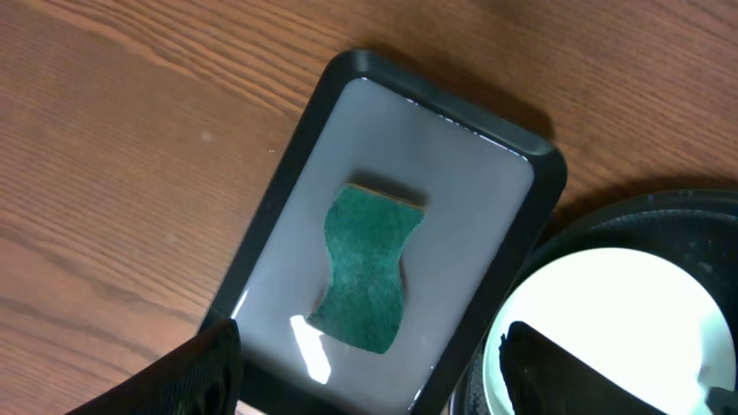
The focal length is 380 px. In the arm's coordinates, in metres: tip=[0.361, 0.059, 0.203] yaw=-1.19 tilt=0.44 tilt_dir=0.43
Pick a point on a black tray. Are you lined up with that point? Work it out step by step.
Black tray: pixel (677, 225)
Spot straight below the gripper: (376, 249)
Error right in the picture ≈ 0.238 m
Error up in the picture ≈ 0.020 m
Picture right, in the arm's axes = (cos(yaw), sin(yaw)) = (cos(-1.19), sin(-1.19)) = (0.372, -0.928)
Picture up, in the arm's axes = (-sin(yaw), cos(yaw)) = (0.928, 0.372)
Move = error right × picture right + error up × picture up = 0.238 × (0.372, -0.928) + 0.020 × (0.928, 0.372) = (0.107, -0.213) m
New position = tip + move = (0.361, 0.059) + (0.107, -0.213) = (0.468, -0.154) m
Length of the move = √(0.107² + (-0.213)²) = 0.238 m
Lined up (within 0.02 m)? 0.238 ≥ 0.02, so no
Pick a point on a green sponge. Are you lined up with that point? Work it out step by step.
Green sponge: pixel (373, 220)
Spot straight below the gripper: (376, 249)
Error right in the picture ≈ -0.002 m
Error up in the picture ≈ 0.021 m
Picture right, in the arm's axes = (cos(yaw), sin(yaw)) = (cos(-1.19), sin(-1.19)) = (0.372, -0.928)
Picture up, in the arm's axes = (-sin(yaw), cos(yaw)) = (0.928, 0.372)
Move = error right × picture right + error up × picture up = -0.002 × (0.372, -0.928) + 0.021 × (0.928, 0.372) = (0.019, 0.010) m
New position = tip + move = (0.361, 0.059) + (0.019, 0.010) = (0.380, 0.069) m
Length of the move = √(0.019² + 0.010²) = 0.021 m
Lined up (within 0.02 m)? 0.021 ≥ 0.02, so no
